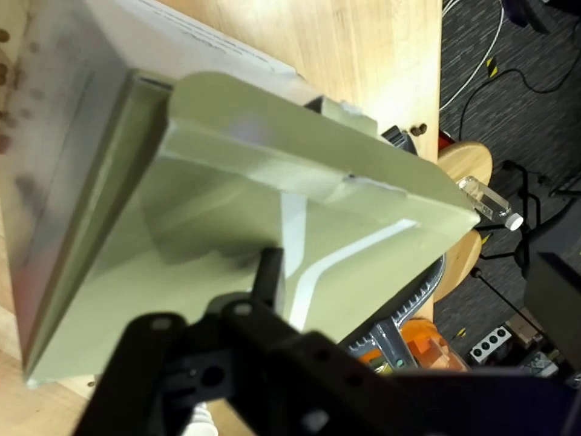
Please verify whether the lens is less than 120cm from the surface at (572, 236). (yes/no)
no
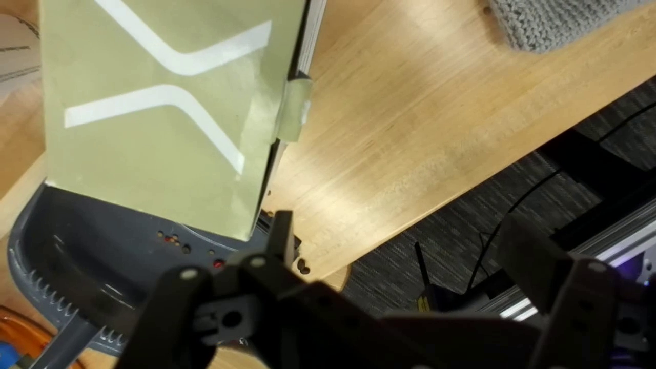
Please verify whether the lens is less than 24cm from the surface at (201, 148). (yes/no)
yes
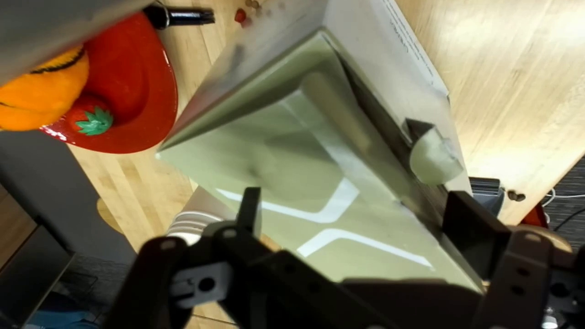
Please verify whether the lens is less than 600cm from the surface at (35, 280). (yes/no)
yes
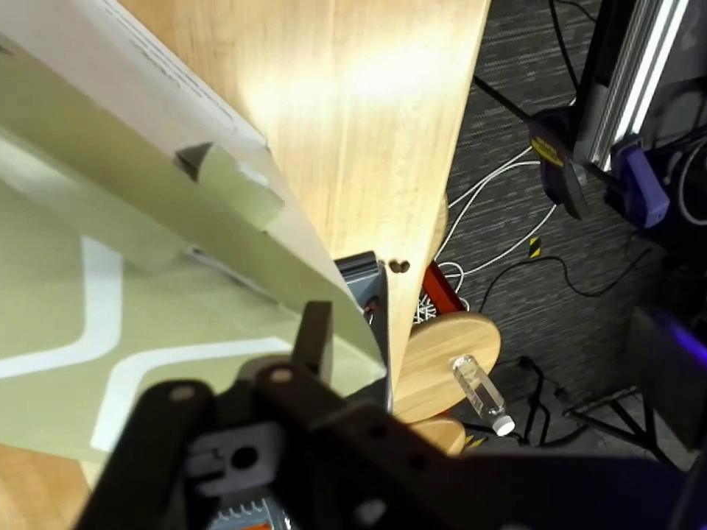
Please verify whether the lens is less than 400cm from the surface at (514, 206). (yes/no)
yes
